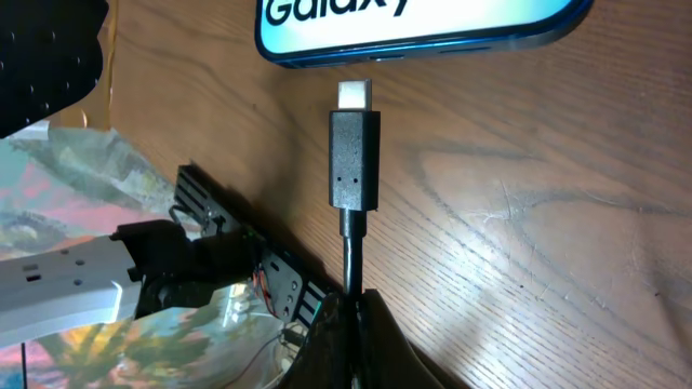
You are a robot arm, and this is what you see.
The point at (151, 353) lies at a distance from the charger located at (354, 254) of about 137 cm.
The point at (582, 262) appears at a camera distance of 24 cm.
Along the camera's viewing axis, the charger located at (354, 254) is 9 cm out.
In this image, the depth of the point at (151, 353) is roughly 118 cm.
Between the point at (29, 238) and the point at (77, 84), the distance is 84 cm.
